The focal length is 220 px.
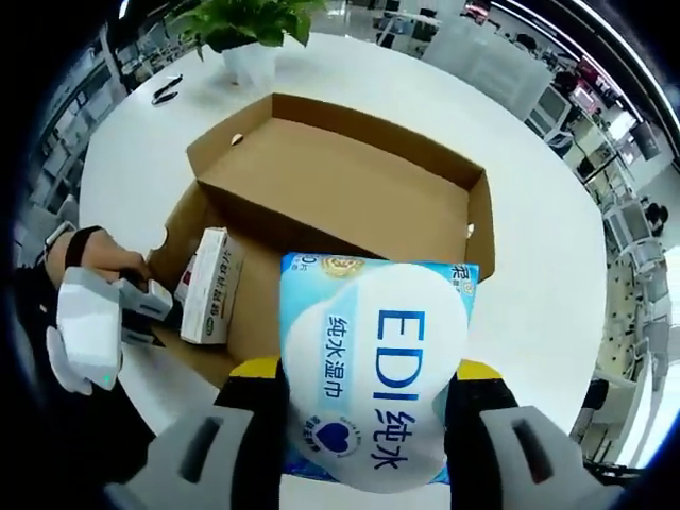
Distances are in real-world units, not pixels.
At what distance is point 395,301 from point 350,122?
24.0 centimetres

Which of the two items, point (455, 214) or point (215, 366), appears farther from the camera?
point (455, 214)

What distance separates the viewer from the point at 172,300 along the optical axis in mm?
168

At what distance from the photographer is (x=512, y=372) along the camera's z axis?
0.787ft

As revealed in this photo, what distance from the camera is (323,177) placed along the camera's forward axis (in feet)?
0.688

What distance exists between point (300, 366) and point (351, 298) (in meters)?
0.035

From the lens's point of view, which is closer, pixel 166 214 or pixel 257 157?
pixel 257 157

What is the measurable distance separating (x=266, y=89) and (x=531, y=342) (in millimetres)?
737

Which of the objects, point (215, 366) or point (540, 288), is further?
point (540, 288)

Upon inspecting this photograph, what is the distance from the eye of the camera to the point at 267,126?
0.792ft

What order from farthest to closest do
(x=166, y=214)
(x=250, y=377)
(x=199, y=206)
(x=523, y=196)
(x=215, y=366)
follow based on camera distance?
(x=523, y=196), (x=166, y=214), (x=199, y=206), (x=215, y=366), (x=250, y=377)

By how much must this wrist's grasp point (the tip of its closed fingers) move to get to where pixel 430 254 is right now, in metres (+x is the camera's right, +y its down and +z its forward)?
(0.054, -0.059, 0.062)

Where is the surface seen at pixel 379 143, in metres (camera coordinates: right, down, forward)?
(0.029, -0.140, 0.246)

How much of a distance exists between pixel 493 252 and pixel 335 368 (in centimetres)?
15.6

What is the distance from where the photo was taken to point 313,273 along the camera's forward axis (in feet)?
0.290

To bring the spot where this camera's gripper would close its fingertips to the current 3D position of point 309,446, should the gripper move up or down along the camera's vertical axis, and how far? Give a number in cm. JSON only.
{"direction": "down", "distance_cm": 2.8}

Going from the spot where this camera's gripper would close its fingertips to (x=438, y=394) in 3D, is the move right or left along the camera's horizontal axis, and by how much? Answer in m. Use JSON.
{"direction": "right", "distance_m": 0.022}

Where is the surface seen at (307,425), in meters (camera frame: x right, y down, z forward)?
(-0.021, 0.071, 0.074)

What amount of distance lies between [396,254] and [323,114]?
20.2 centimetres

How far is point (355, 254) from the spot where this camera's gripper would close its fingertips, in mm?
84

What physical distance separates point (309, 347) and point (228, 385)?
0.041m

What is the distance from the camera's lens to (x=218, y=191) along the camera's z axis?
0.614 feet

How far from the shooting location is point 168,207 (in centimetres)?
26.5

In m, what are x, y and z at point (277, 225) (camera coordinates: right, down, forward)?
(-0.074, -0.032, 0.202)

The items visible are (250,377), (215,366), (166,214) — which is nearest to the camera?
(250,377)

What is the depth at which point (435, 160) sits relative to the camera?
23.5 centimetres

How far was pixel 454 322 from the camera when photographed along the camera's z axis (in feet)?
0.261
